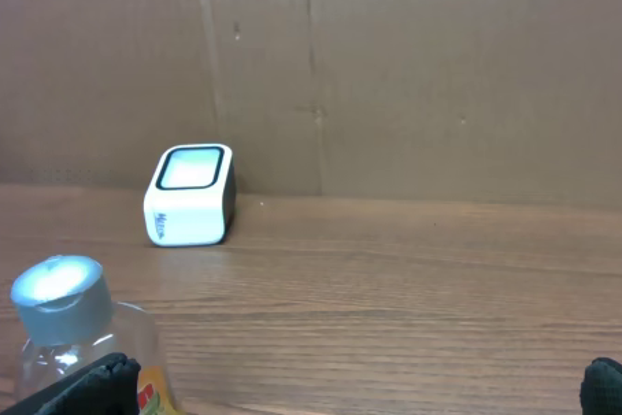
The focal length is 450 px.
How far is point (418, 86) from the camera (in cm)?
57.3
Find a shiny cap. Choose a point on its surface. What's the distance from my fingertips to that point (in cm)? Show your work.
Where the fingertips would meet: pixel (369, 379), depth ~ 9.5 cm
Shiny cap: pixel (62, 299), depth ~ 17.3 cm
Ahead = object depth - fingertip depth = 17.3 - 9.5 = 7.8 cm
Right of the fingertips ~ -12.1 cm
Down from the fingertips ~ -0.2 cm
Distance = sqrt(ahead**2 + right**2 + down**2) = sqrt(7.8**2 + (-12.1)**2 + (-0.2)**2) = 14.4 cm
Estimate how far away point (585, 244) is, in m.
0.51
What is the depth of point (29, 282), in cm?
17.6
